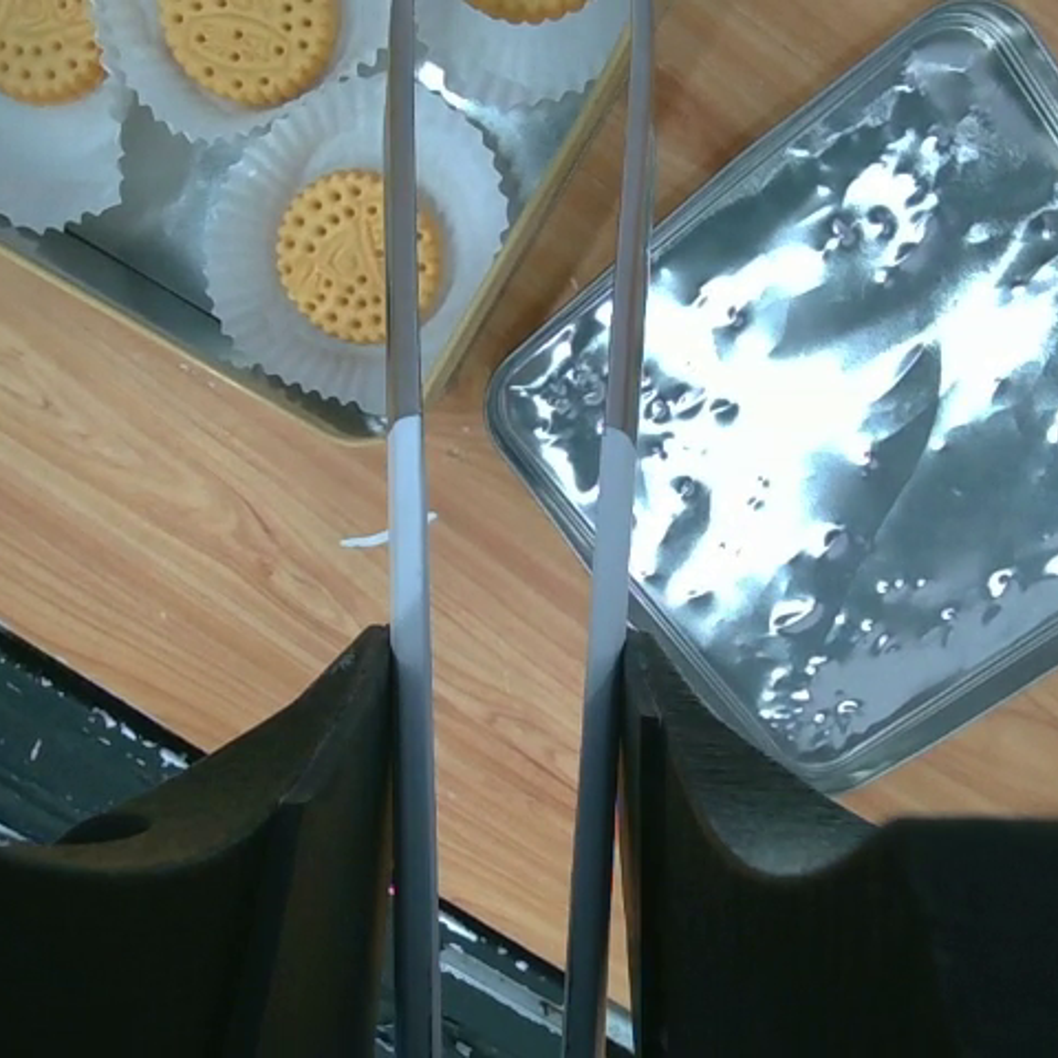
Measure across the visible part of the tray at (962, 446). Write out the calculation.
True span ≈ 19.4 cm
Edges: (733, 164), (1051, 667)
Span in the image = √((1051 - 733)² + (667 - 164)²) = 595 px
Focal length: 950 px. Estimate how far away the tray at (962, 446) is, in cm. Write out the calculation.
Depth = focal length · true span / span in the image = 950 · 19.4 / 595 = 31.0 cm
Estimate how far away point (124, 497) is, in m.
0.31
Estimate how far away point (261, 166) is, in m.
0.26
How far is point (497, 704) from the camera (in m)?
0.33
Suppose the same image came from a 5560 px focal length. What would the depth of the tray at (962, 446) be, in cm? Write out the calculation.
Depth = focal length · true span / span in the image = 5560 · 19.4 / 595 = 181.3 cm
